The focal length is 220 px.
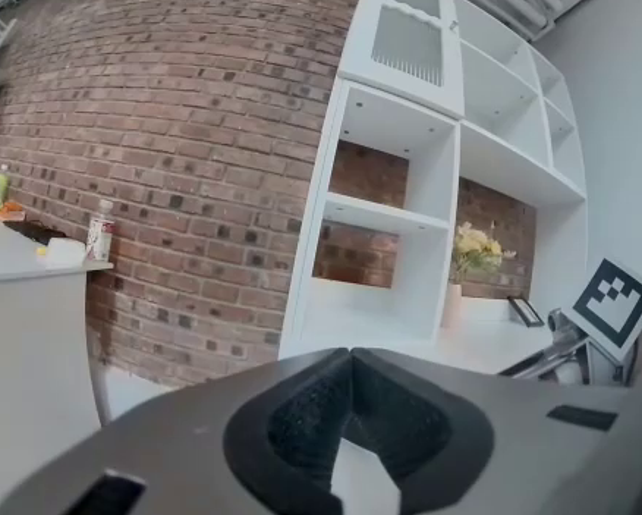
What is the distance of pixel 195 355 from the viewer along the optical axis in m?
0.638

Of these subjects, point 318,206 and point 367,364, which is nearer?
point 367,364

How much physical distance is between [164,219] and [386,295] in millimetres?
697

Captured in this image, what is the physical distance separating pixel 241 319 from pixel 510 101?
1.193 m

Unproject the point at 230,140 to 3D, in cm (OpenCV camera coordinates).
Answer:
(-29.0, -35.8, 61.7)

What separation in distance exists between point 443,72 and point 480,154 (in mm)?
251

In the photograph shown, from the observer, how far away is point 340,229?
2.204ft

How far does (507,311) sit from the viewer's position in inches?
26.52

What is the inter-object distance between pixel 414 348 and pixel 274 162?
61.8 centimetres

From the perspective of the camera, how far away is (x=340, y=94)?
353 millimetres

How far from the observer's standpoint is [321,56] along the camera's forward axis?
62.9cm

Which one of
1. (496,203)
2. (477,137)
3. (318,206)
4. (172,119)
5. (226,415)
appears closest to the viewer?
(226,415)

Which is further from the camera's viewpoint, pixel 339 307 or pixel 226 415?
pixel 339 307

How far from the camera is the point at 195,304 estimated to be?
0.633 metres

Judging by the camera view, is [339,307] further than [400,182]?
No

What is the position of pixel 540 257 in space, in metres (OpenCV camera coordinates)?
(0.915, 0.025, 0.673)

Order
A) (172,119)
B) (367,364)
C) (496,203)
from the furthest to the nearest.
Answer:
1. (496,203)
2. (172,119)
3. (367,364)

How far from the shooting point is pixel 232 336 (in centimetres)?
65.1

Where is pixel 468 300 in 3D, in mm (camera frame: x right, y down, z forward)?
(492, 155, 650)

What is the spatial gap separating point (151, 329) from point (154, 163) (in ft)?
1.700

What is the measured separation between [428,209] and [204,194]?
62.7 cm

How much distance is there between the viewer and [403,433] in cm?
7.0

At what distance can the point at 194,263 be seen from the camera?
2.058 ft
